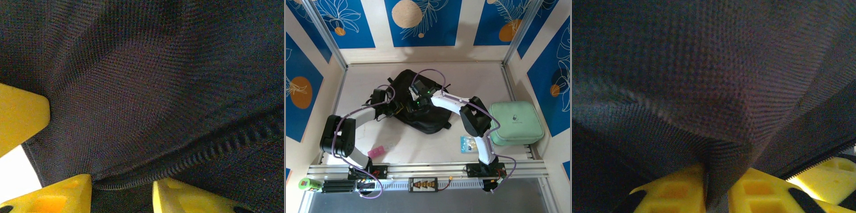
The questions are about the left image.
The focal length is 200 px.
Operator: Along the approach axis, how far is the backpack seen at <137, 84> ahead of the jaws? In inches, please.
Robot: 0.2 inches
